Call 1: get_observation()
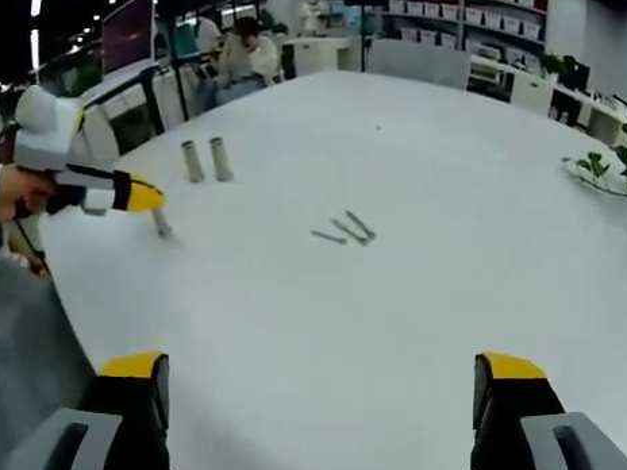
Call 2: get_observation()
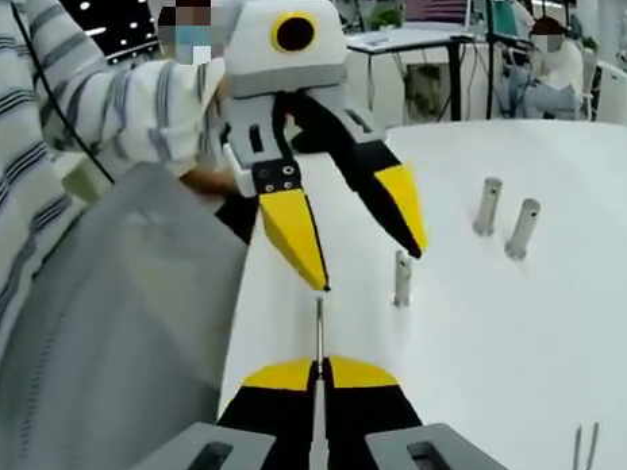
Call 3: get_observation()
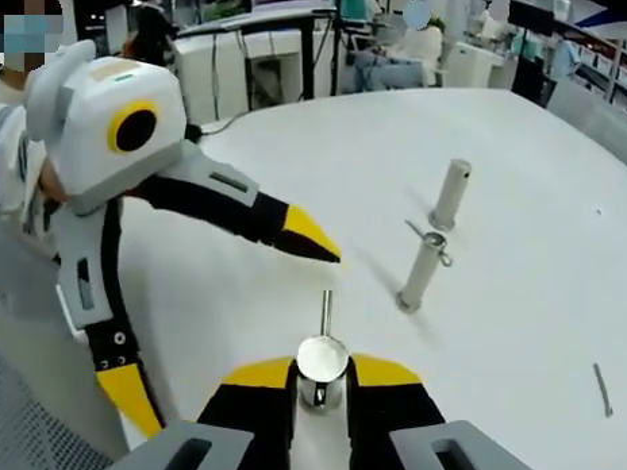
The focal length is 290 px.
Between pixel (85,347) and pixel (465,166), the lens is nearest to pixel (85,347).
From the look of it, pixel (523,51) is 226 centimeters from the camera.
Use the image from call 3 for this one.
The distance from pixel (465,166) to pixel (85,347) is 32 centimeters.
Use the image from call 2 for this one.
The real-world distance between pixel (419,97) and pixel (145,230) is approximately 252 centimeters.
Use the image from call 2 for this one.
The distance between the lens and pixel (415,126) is 52 centimeters.
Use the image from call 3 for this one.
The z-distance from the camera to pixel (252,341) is 17 centimeters.
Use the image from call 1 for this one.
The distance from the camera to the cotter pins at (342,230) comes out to 31 centimeters.
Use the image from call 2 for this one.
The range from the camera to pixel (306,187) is 42 centimeters.
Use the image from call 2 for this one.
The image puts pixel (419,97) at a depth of 218 centimeters.
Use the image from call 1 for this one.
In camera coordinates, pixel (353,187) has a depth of 38 centimeters.
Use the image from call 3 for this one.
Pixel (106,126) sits 9 centimeters from the camera.
